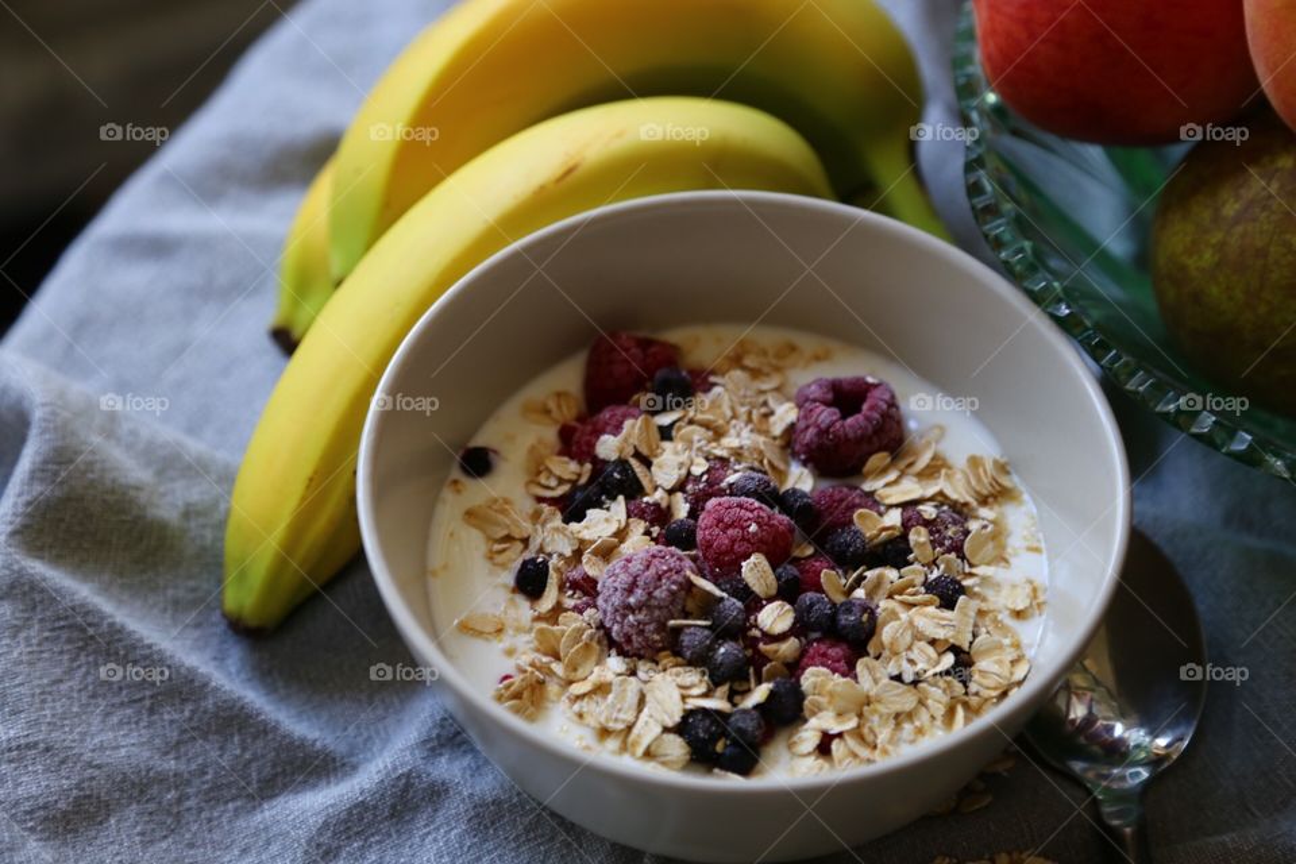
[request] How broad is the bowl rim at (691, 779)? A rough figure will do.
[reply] 13 cm
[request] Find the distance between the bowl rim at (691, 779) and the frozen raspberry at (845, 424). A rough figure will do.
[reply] 9 cm
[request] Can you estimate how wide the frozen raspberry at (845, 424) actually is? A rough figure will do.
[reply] 2 cm
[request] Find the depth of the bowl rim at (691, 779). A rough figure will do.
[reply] 33 cm
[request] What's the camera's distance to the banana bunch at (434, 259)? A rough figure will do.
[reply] 40 cm
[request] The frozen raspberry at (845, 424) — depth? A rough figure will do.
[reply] 39 cm
